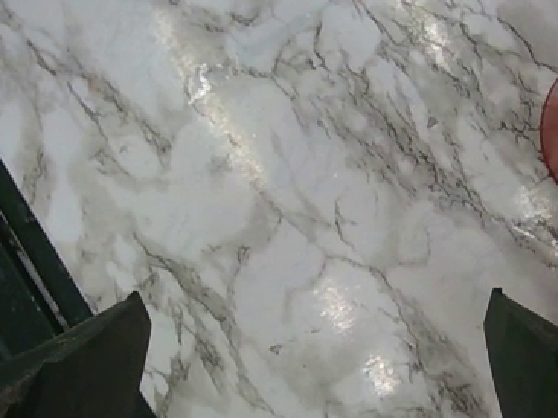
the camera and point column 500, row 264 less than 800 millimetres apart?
Yes
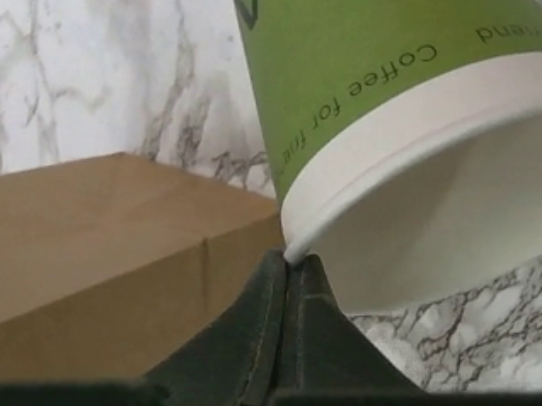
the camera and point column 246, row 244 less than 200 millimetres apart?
No
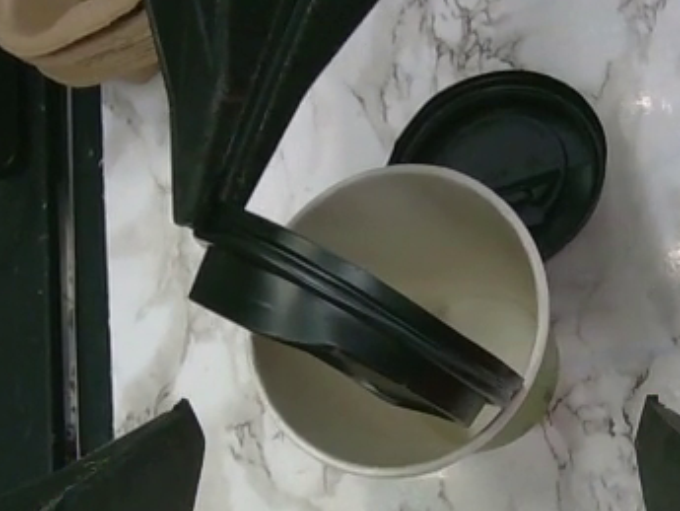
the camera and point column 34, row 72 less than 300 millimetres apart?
No
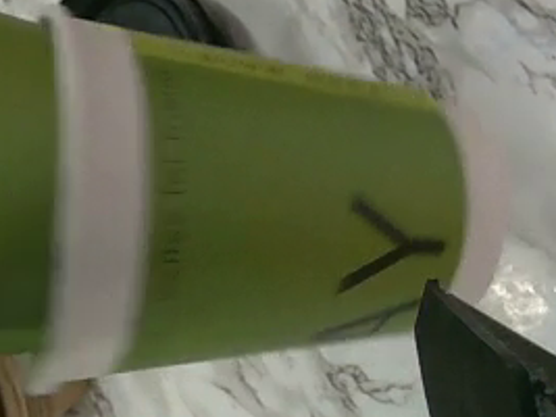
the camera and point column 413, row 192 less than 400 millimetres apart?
Yes
